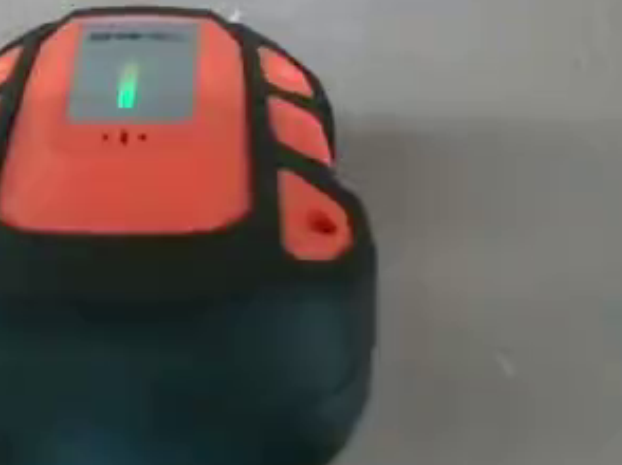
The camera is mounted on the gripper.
pixel [513, 322] depth estimate: 20 centimeters
pixel [318, 39] camera distance: 18 centimeters
farther object (pixel [341, 104] | pixel [24, 100]): pixel [341, 104]
camera-to-pixel [356, 123] distance: 19 centimeters
d(pixel [356, 123], pixel [318, 39]): 2 centimeters
pixel [419, 214] z-depth: 20 centimeters
depth reading for pixel [618, 136]: 20 centimeters
